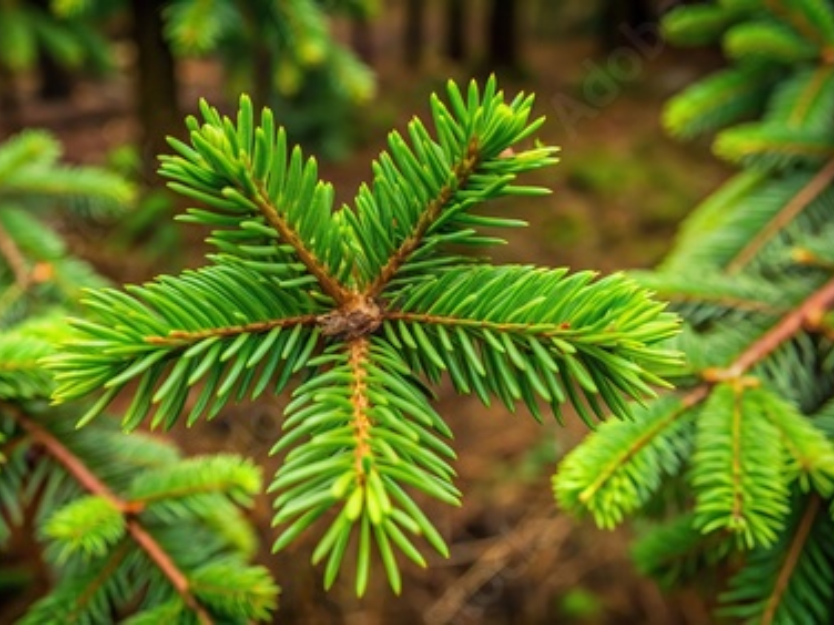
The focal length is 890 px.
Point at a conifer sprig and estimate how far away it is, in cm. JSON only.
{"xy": [362, 315], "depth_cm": 23.0}
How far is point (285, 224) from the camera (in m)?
0.216
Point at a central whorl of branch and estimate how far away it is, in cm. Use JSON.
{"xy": [351, 320], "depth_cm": 22.9}
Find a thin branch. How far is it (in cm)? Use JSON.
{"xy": [227, 331], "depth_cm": 21.9}
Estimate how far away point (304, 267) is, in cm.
22.3
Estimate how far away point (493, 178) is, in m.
0.211
